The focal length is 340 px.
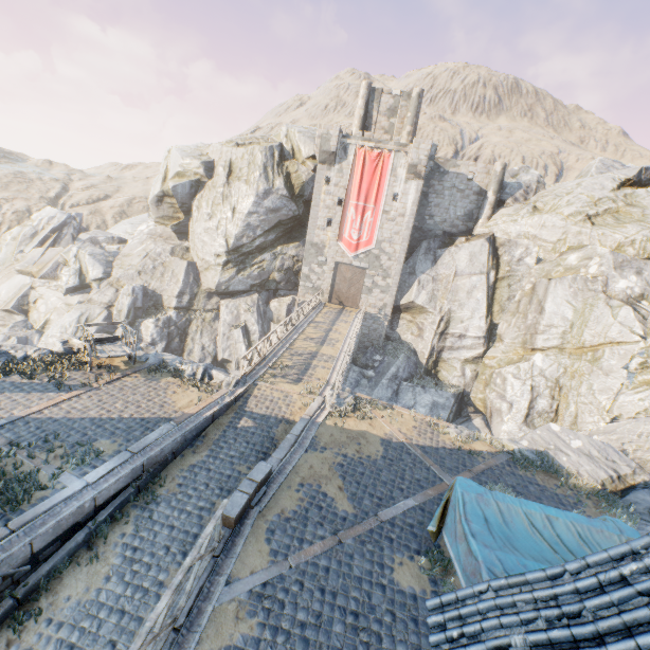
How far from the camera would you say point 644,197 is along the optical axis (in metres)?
25.5

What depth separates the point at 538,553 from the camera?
17.9ft

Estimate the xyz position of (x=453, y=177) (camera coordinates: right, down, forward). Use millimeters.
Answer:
(11431, -13126, 30431)

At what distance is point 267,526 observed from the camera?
8.46 meters

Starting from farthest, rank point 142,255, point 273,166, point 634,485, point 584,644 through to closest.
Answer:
point 142,255, point 273,166, point 634,485, point 584,644

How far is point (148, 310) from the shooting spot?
108 feet

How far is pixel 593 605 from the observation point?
302 cm

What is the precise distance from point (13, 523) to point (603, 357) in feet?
86.6

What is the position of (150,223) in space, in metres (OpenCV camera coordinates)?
(-20.11, -11.65, 39.15)

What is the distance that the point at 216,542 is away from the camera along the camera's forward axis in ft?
25.0

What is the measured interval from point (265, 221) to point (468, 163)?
18767mm

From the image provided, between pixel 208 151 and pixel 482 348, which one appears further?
pixel 208 151

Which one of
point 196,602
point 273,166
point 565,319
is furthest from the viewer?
point 273,166

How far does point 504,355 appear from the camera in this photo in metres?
25.6

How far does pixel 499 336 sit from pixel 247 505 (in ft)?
79.9

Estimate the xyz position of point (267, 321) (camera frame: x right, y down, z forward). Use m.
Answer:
(-5.72, -0.35, 33.47)

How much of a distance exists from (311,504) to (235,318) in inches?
1017

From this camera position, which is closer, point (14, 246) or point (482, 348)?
point (482, 348)

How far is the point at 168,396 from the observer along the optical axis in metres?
13.1

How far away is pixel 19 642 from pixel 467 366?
27.5 meters

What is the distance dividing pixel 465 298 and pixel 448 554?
2336cm

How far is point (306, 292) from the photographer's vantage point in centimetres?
3251

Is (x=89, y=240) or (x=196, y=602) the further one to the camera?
(x=89, y=240)
